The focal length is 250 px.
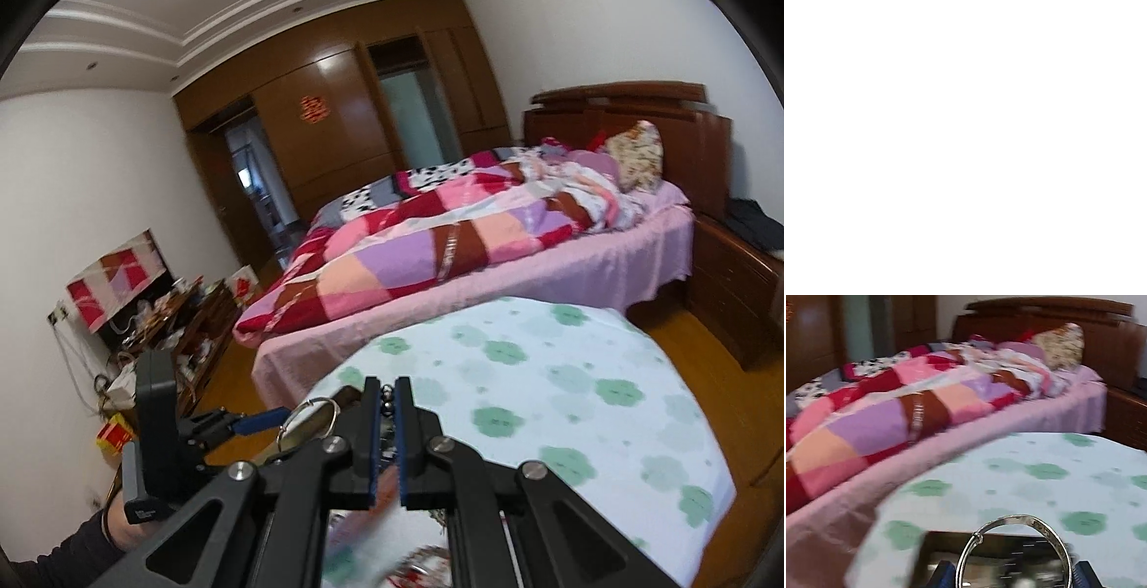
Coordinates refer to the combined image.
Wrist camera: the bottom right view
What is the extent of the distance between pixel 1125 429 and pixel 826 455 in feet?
5.00

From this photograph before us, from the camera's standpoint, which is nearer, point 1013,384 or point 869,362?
point 1013,384

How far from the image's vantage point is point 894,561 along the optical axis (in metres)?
0.26

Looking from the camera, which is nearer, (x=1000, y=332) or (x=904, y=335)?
(x=1000, y=332)

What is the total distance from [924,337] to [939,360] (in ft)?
7.47

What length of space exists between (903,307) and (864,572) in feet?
11.01

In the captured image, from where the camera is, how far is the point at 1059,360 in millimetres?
1456

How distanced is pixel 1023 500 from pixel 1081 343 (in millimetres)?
1553

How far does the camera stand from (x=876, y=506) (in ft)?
2.30

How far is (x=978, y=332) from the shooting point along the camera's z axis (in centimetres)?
236.4

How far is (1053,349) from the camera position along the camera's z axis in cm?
152.0

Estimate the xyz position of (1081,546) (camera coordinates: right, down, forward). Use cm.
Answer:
(13.8, 12.4, 25.8)

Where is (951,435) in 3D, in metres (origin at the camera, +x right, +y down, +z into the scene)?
(-0.056, -0.023, 0.892)

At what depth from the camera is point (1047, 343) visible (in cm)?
157.0

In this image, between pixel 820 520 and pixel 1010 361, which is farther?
pixel 1010 361

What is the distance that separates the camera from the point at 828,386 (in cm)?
152.9

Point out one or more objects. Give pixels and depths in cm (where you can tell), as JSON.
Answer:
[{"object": "patchwork quilt", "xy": [881, 425], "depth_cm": 78.4}, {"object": "tabletop", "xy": [1131, 506], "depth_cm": 30.1}, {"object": "thin silver bangle", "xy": [1014, 580]}, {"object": "wooden headboard", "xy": [1050, 319], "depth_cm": 170.7}]

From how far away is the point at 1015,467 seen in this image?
1.341 ft
